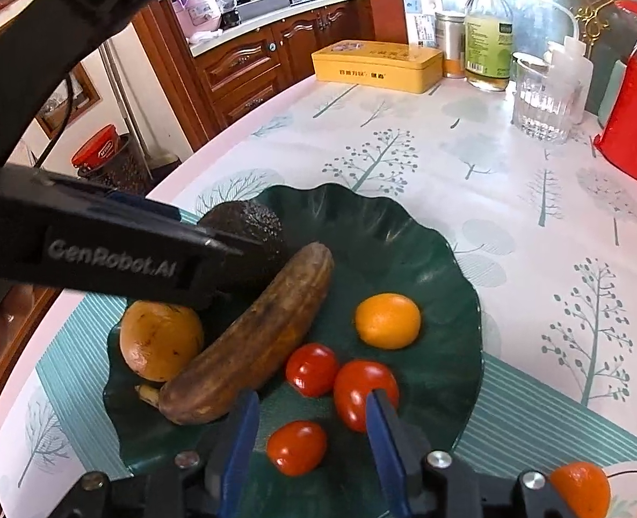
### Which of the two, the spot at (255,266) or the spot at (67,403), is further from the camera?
the spot at (67,403)

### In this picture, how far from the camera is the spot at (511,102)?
about 14.8 in

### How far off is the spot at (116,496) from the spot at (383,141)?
about 13.9 in

